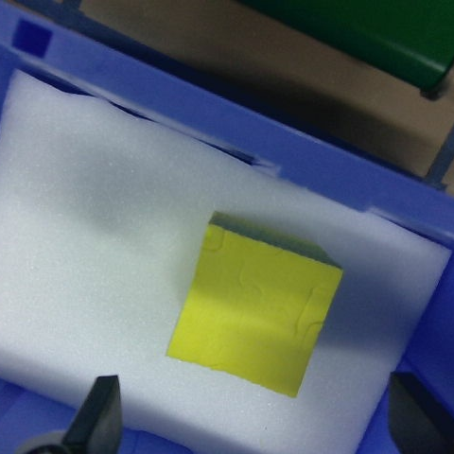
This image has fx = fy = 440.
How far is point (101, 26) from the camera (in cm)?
25.8
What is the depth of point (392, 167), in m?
0.262
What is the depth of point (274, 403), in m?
0.256
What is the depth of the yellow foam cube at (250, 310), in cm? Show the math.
Actual size: about 5.9 cm
Endpoints: (190, 288), (317, 335)
Size in the image = sqrt((317 - 190)^2 + (335 - 288)^2) = 135 px
Distance = focal length * actual size / size in the image = 440 * 5.9 / 135 = 19.2 cm
